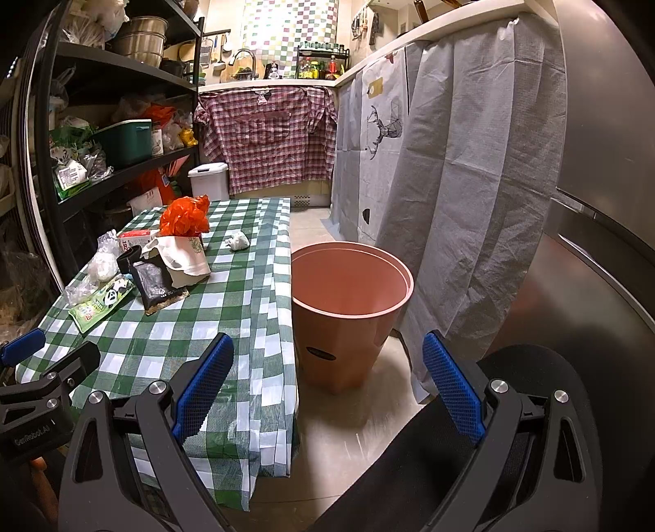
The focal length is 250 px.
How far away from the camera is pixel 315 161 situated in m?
1.406

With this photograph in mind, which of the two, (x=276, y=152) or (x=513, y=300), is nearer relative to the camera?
(x=513, y=300)

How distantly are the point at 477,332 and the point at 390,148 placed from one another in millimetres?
538

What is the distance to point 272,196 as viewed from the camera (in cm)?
150.7

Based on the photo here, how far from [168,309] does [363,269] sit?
0.409m

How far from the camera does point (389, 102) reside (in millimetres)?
588

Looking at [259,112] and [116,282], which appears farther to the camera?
[259,112]

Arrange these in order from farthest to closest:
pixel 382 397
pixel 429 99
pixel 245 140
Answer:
pixel 245 140
pixel 382 397
pixel 429 99

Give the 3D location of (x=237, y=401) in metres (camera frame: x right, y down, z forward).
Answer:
(-0.082, 0.121, 0.196)

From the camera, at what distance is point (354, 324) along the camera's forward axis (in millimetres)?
360

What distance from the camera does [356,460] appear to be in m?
0.394

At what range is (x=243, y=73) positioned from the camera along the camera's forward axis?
4.350 feet

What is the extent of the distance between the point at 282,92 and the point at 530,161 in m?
1.359

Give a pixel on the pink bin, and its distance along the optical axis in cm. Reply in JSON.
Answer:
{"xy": [350, 262], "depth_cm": 57.0}

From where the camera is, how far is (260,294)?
13.16 inches

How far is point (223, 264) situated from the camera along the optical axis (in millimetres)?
396

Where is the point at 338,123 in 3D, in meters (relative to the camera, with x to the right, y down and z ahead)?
(0.062, -0.795, 1.220)

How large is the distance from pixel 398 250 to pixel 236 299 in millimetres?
411
